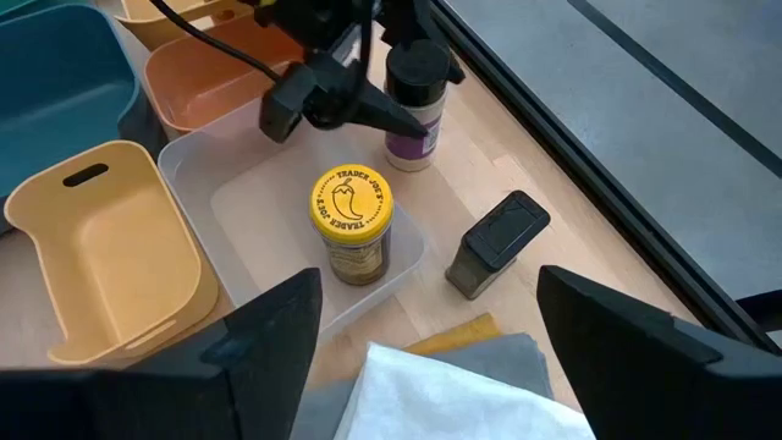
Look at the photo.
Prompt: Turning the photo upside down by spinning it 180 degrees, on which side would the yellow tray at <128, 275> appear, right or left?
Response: Right

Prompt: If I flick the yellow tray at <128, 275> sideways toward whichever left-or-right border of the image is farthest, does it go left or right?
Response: Right

